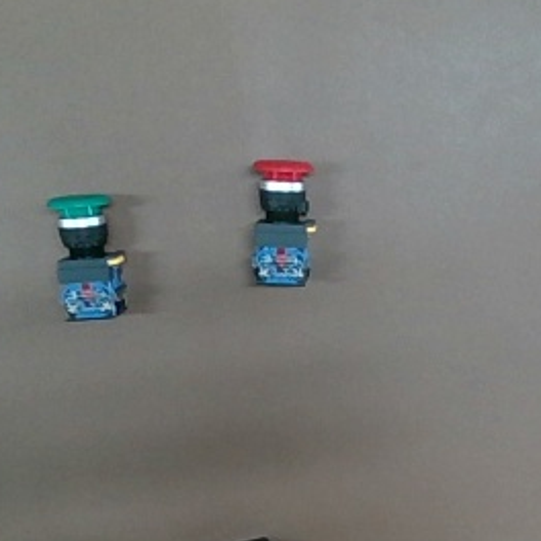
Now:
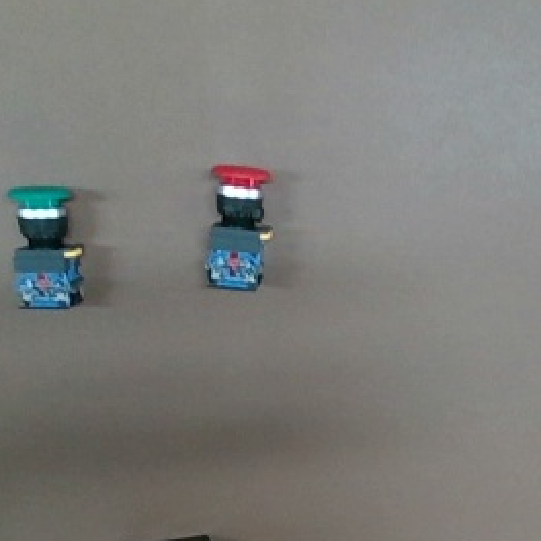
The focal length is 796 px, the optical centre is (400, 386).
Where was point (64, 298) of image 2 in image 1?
[110, 307]
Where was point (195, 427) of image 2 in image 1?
[249, 429]
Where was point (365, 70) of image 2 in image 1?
[401, 54]
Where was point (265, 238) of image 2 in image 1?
[310, 232]
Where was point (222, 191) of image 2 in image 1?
[265, 186]
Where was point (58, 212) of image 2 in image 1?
[98, 219]
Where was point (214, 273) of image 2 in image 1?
[261, 271]
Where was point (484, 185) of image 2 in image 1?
[528, 162]
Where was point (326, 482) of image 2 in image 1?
[384, 475]
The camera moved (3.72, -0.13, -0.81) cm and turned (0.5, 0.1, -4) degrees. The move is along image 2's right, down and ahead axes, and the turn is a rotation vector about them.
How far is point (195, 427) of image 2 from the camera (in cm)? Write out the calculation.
In image 1: (249, 429)
Lens distortion: small
With the camera's turn undone = (249, 429) rotated by (-0.5, -0.1, 4) degrees = (245, 425)
Disparity in x = 245 - 195 = 50 px
Pixels from centre = 245 - 400 = -155 px
Depth = (focal length * move right - pixels from centre * move ahead) / disparity = (796 * 3.72 - (-155) * (-0.81)) / 50 = (2961.12 - 125.55) / 50 = 2835.57 / 50 = 56.7 cm
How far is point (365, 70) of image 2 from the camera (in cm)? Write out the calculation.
In image 1: (401, 54)
Lens distortion: small
With the camera's turn undone = (401, 54) rotated by (-0.5, -0.1, 4) degrees = (422, 63)
Disparity in x = 422 - 365 = 57 px
Pixels from centre = 422 - 400 = 22 px
Depth = (focal length * move right - pixels from centre * move ahead) / disparity = (796 * 3.72 - 22 * (-0.81)) / 57 = (2961.12 - (-17.82)) / 57 = 2978.94 / 57 = 52.3 cm
